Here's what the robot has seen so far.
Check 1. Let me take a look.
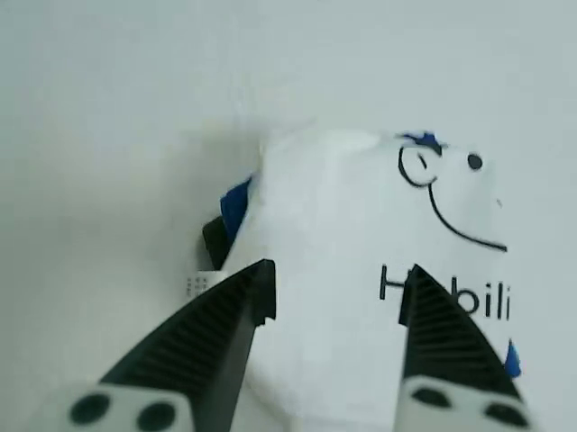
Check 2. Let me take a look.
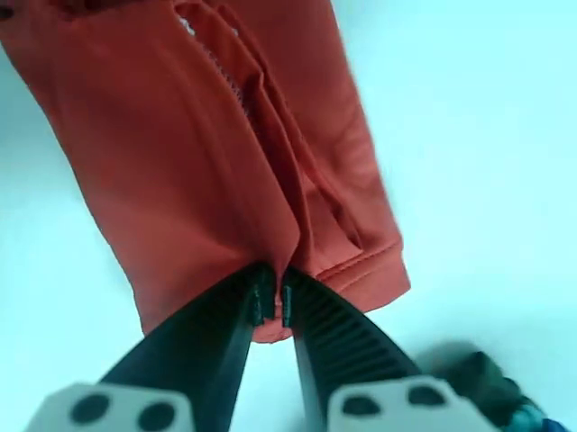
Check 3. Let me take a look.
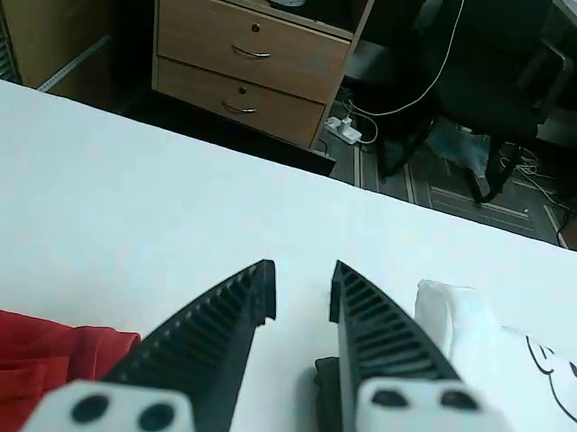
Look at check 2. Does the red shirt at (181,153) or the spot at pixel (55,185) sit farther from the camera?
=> The spot at pixel (55,185)
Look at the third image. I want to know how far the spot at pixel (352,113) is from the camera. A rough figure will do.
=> 185 cm
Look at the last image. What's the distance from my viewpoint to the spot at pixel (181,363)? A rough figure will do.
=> 9 cm
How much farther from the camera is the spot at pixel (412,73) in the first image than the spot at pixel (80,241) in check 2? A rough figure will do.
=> 14 cm
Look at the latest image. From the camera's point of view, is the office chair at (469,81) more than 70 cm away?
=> Yes
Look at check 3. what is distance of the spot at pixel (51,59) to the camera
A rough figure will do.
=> 114 cm
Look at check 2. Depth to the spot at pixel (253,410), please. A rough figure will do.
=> 22 cm
